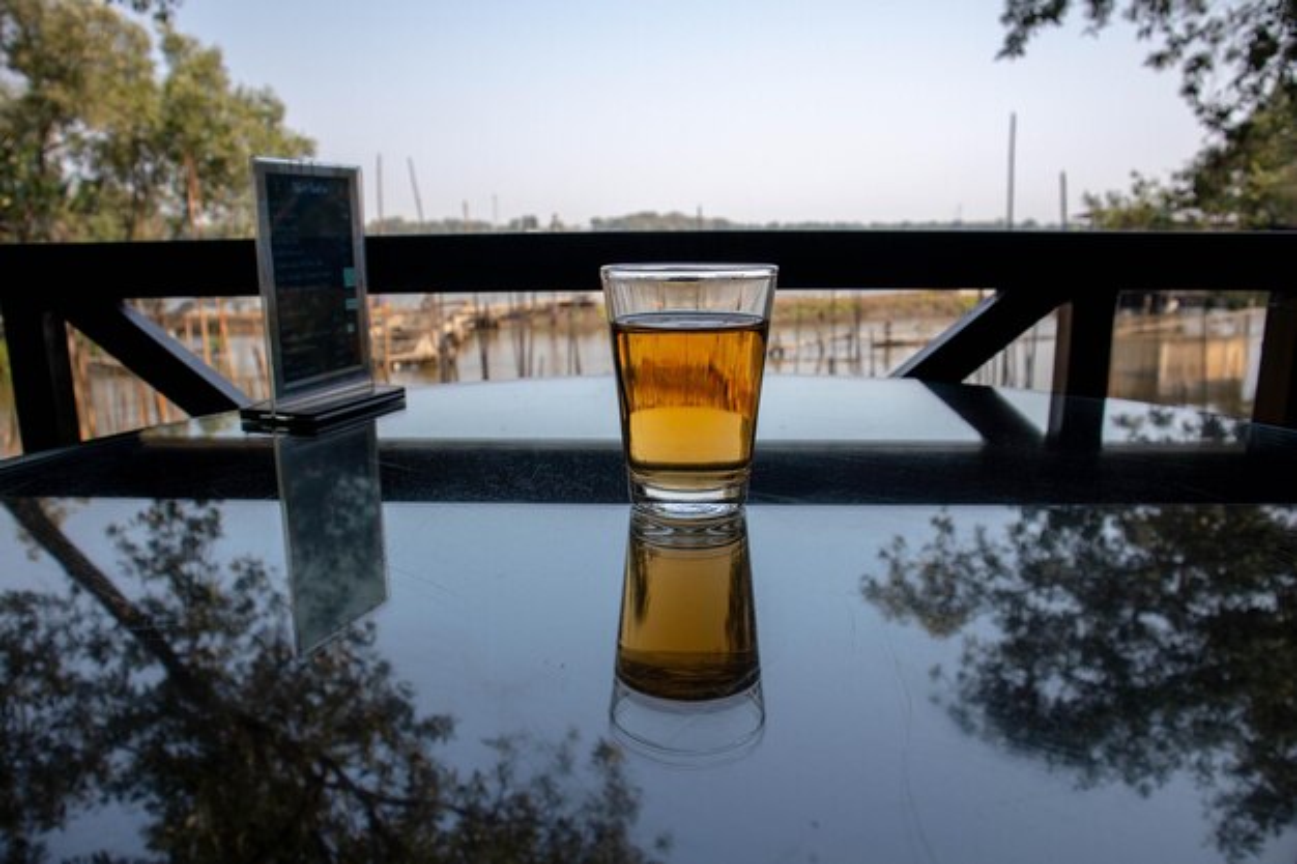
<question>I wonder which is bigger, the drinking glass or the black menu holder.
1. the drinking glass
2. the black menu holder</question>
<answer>2.</answer>
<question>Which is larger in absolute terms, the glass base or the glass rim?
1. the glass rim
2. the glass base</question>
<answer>1.</answer>
